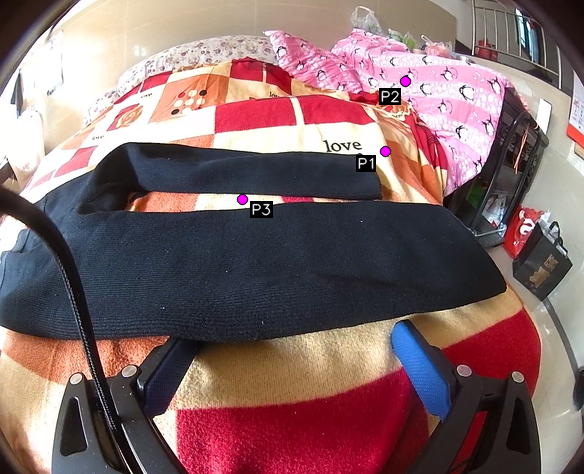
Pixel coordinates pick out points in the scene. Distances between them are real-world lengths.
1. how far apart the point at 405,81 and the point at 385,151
733 millimeters.
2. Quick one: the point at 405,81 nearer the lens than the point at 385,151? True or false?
False.
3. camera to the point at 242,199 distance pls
203 millimeters.
